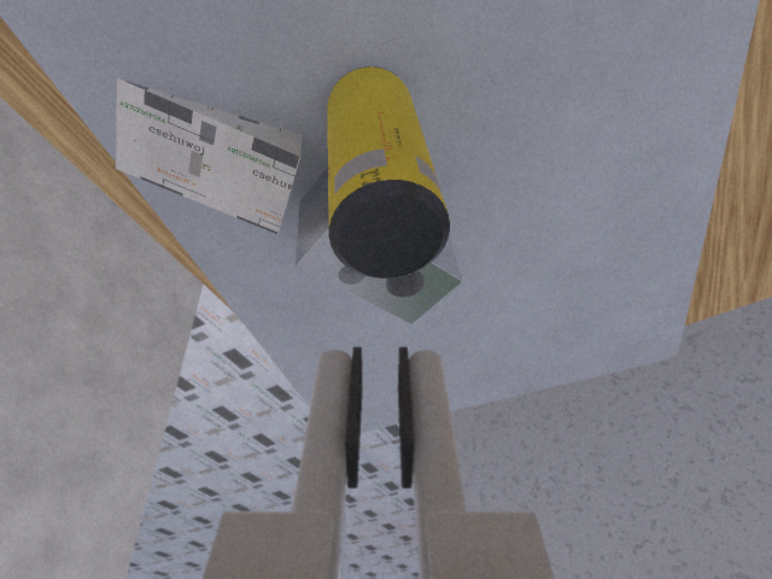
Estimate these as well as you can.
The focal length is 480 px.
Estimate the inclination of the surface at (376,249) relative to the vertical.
around 90 degrees
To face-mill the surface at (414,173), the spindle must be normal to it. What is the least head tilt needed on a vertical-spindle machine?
around 90 degrees
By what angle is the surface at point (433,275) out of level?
around 0 degrees
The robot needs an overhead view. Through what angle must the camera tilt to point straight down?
around 44 degrees
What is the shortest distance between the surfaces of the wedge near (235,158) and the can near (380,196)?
around 2.0 centimetres
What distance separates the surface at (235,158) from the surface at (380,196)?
around 14.7 centimetres
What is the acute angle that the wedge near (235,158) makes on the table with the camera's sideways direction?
around 21 degrees
